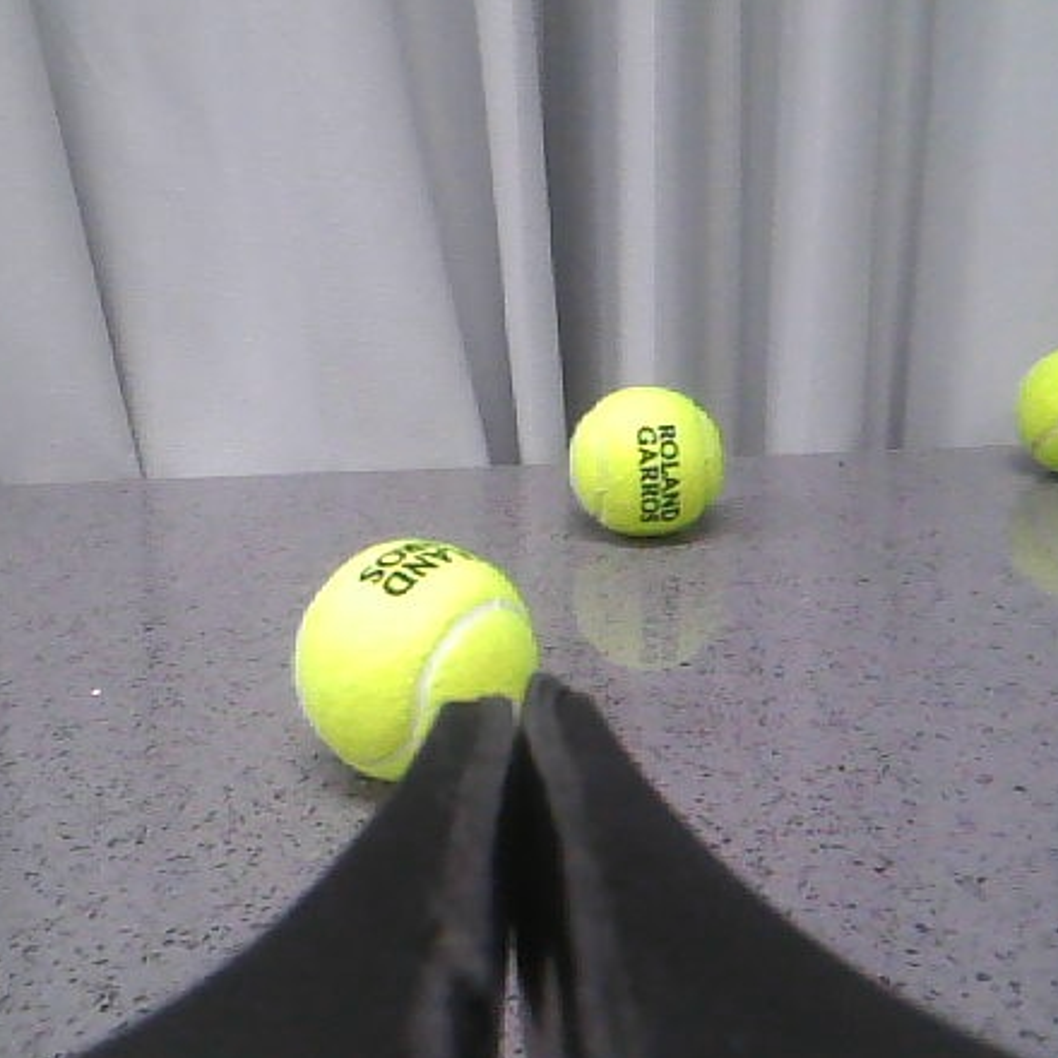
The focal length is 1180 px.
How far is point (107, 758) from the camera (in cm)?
36.3
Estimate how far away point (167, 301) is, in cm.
64.9
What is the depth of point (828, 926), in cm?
26.8
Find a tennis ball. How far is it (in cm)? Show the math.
Pixel: (419, 626)
Endpoints: (306, 711), (509, 581)
Apparent span = √((509 − 306)² + (711 − 581)²) = 241 px
Real span ≈ 6.6 cm
Distance = focal length × real span / apparent span = 1180 × 6.6 / 241 = 32.3 cm
